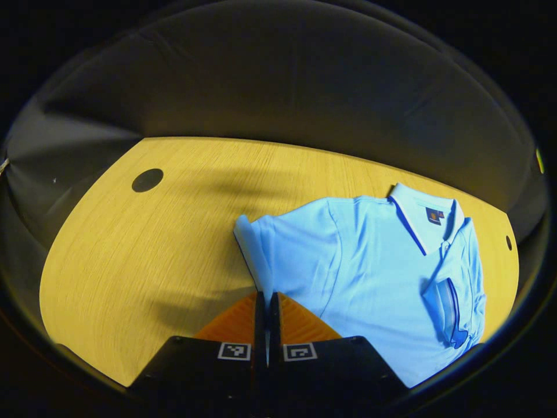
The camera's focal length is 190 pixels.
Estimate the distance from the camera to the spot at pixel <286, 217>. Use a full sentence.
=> The distance from the camera to the spot at pixel <286, 217> comes out to 20.7 cm.
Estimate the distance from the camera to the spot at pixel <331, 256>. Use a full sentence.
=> The distance from the camera to the spot at pixel <331, 256> comes out to 17.9 cm.
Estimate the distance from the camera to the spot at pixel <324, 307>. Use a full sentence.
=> The distance from the camera to the spot at pixel <324, 307> comes out to 14.0 cm.
